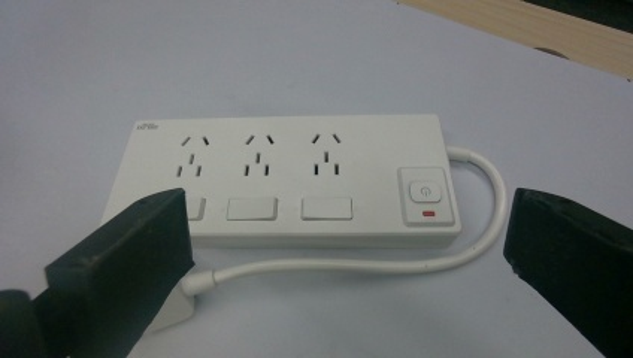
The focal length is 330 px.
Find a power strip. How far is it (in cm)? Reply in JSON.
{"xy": [296, 182], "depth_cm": 20.1}
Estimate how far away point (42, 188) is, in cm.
24.0
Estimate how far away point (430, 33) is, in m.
0.29
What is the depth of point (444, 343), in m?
0.18
